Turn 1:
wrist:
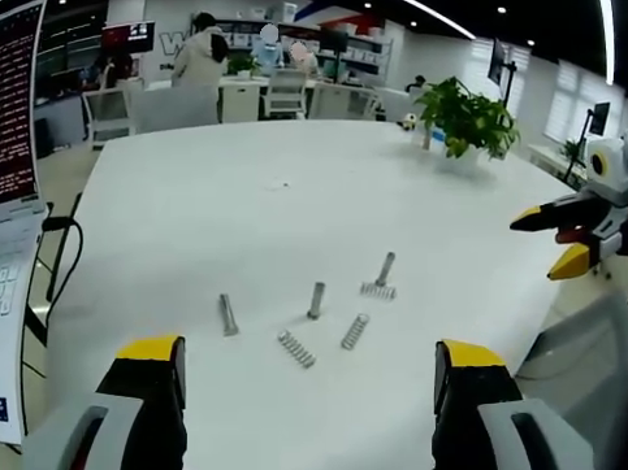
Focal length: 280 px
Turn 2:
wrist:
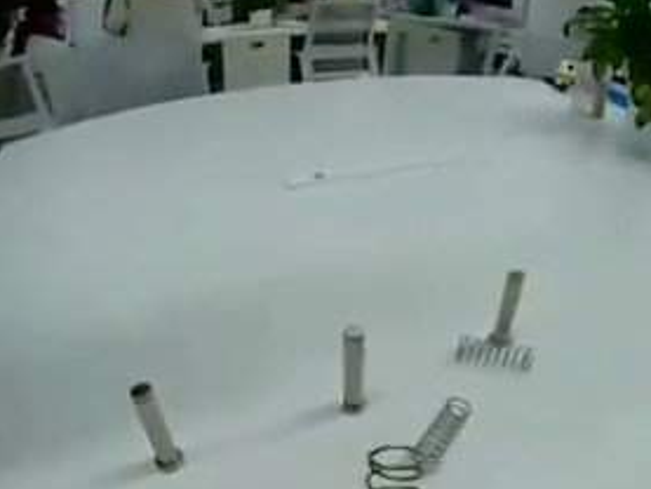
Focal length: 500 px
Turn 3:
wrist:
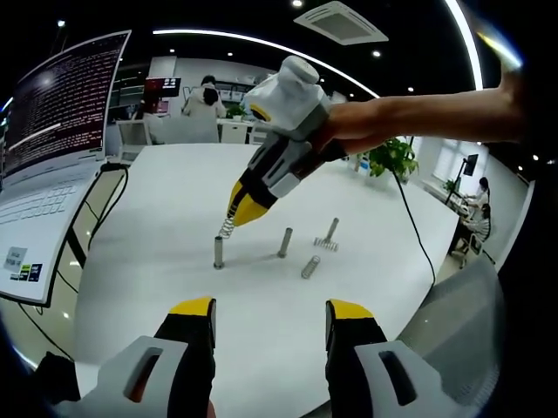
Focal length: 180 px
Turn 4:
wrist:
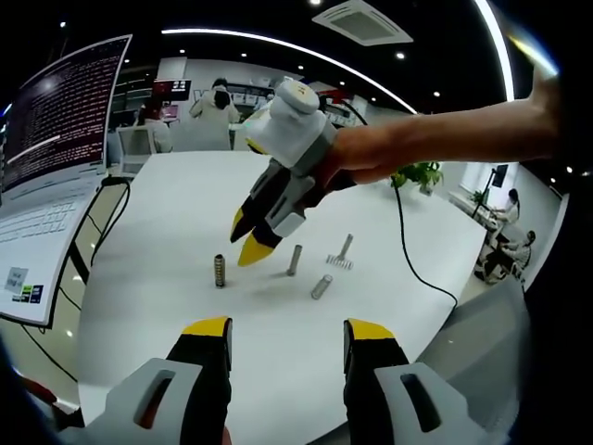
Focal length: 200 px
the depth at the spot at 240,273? ~30.5 cm.
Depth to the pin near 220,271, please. ~25.1 cm.
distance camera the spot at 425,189 ~128.9 cm.
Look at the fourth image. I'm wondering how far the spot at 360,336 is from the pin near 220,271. ~21.4 cm.
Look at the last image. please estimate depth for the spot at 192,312 ~22.1 cm.
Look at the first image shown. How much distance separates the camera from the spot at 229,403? ~23.1 cm.
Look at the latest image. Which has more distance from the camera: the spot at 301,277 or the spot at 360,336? The spot at 301,277.
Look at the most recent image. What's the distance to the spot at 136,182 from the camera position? ~50.7 cm.
